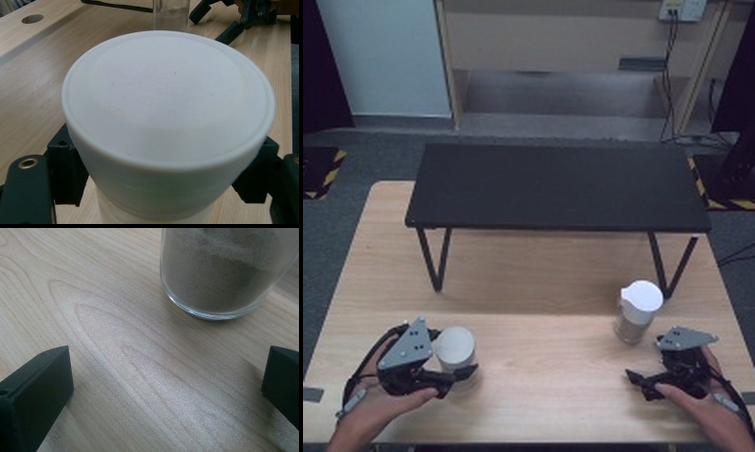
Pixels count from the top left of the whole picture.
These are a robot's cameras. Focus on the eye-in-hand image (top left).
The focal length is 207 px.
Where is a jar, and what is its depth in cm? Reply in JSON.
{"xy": [167, 124], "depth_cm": 5.7}
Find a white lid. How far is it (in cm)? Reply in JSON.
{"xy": [167, 100], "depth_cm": 6.3}
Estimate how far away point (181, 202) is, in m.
0.062
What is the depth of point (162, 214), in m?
0.068
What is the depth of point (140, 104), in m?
0.062
